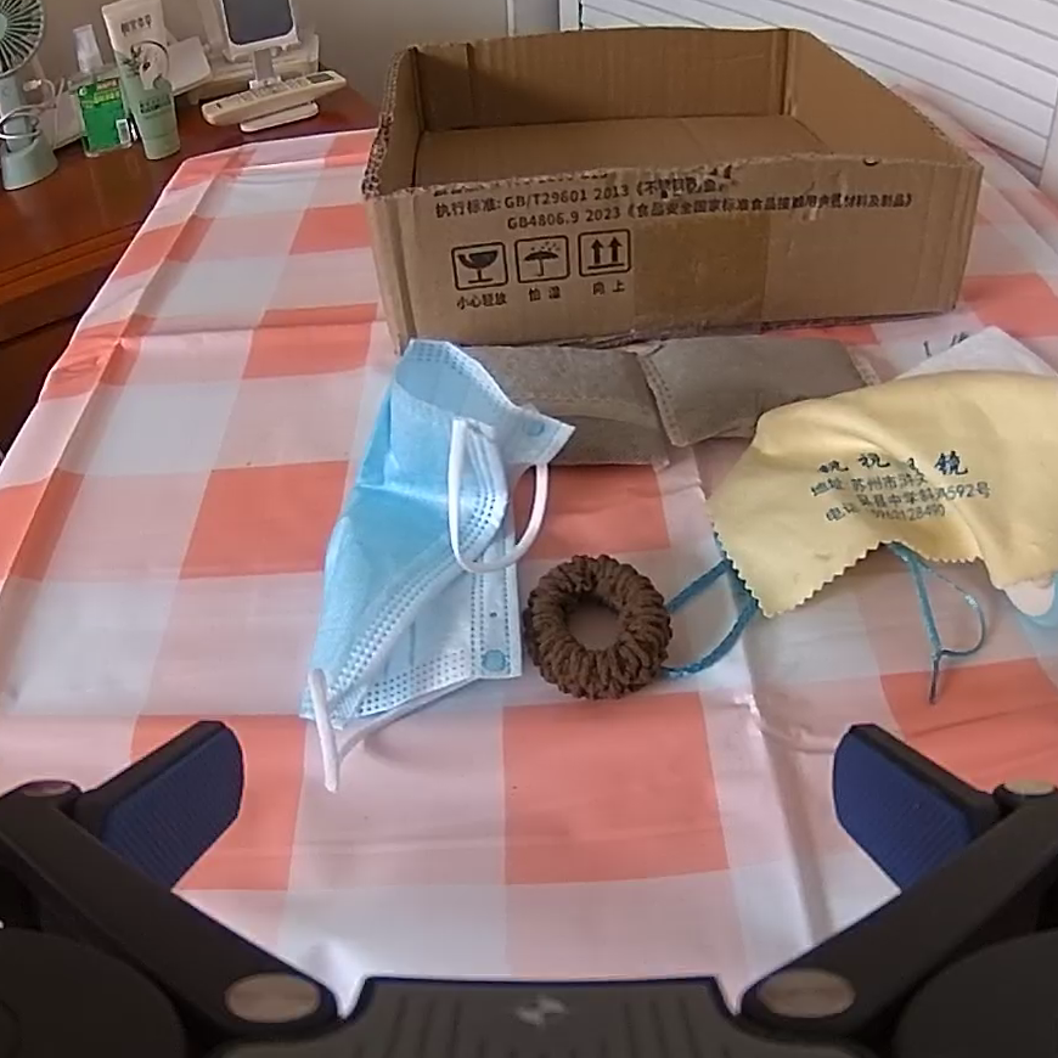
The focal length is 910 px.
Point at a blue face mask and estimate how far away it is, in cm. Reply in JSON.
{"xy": [417, 608], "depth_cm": 25.2}
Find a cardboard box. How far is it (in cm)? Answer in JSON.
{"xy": [586, 185], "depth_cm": 31.8}
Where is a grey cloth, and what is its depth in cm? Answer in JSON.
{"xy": [715, 388], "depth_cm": 32.4}
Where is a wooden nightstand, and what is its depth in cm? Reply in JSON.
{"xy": [12, 268], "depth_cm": 59.9}
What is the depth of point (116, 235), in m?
0.621
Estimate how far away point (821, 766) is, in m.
0.228
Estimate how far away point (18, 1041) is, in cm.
4.9
